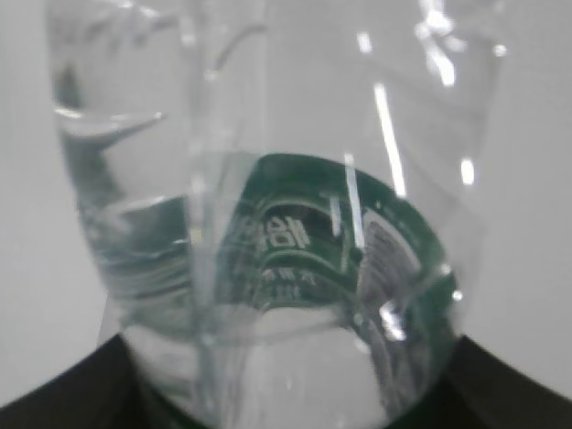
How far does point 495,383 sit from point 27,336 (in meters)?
0.342

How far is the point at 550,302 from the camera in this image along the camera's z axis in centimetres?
26.9

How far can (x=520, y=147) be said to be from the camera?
0.287 m

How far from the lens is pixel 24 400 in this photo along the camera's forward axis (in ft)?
0.225

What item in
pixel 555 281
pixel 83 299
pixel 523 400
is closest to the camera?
pixel 523 400

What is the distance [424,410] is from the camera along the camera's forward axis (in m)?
0.083

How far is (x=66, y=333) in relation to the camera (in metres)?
0.389

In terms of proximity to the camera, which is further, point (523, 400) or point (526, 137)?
point (526, 137)

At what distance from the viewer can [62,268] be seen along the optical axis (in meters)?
0.377

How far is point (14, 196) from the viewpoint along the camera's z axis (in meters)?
0.301

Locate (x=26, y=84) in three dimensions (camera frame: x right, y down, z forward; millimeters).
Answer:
(-178, -89, 309)

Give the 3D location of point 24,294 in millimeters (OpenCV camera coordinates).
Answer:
(-184, 56, 321)

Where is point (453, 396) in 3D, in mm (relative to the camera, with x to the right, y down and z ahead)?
(25, 28, 70)

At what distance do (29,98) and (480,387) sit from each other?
0.337m

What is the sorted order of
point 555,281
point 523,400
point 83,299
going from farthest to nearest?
1. point 83,299
2. point 555,281
3. point 523,400

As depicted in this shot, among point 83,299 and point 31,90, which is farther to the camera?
point 83,299

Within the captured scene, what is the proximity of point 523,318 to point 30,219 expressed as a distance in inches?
13.11

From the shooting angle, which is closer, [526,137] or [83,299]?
[526,137]

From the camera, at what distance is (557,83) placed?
287 millimetres

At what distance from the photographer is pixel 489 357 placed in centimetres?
7.9

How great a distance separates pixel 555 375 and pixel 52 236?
36.1 centimetres

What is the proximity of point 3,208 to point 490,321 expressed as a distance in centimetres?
31.2

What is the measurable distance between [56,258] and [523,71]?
14.60 inches
